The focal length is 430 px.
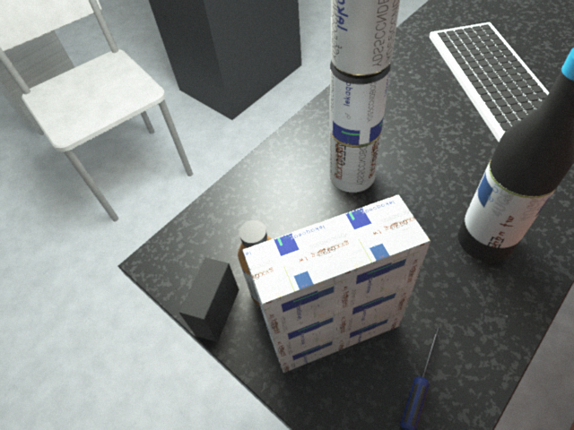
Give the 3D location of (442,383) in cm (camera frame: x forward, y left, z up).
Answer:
(50.6, -18.5, -20.1)

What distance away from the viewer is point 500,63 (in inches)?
32.18

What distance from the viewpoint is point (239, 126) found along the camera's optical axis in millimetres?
2128

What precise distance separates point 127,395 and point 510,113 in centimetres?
137.6

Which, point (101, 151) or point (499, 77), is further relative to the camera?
point (101, 151)

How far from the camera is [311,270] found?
373 millimetres

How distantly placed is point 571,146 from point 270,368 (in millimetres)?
418

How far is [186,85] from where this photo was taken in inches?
88.07

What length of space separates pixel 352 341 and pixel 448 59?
1.998ft

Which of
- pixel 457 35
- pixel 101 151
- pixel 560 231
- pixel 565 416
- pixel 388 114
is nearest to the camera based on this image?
pixel 560 231

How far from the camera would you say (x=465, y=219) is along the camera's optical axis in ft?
1.919

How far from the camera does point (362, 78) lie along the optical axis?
503mm

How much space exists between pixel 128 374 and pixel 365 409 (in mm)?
1189

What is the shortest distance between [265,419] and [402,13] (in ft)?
7.839

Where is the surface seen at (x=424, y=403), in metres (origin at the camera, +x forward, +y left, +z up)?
(0.484, -0.157, -0.215)

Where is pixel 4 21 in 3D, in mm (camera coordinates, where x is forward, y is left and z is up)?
(1473, 976, 672)

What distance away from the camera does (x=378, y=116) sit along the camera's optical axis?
1.821 ft

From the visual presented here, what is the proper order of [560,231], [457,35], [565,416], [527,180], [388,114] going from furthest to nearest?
[565,416]
[457,35]
[388,114]
[560,231]
[527,180]

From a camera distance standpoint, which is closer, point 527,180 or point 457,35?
point 527,180

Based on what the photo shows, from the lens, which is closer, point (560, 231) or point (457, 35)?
point (560, 231)

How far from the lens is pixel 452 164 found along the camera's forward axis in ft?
2.300

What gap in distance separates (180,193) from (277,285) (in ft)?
5.286

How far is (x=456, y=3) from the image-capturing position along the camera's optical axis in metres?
0.979
